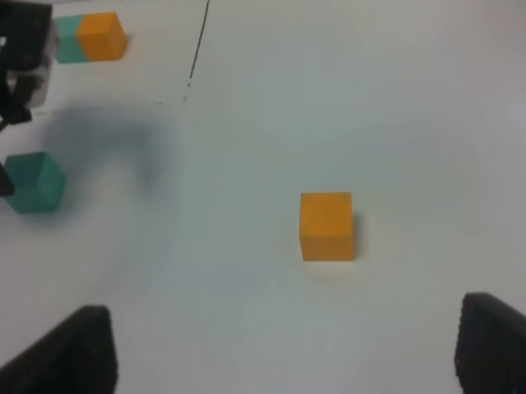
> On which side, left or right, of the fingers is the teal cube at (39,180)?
Left.
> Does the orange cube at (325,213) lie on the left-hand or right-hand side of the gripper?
Right.
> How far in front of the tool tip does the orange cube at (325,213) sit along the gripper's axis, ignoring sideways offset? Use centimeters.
25.3 centimeters.
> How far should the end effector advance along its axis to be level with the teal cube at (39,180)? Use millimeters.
327 millimeters.
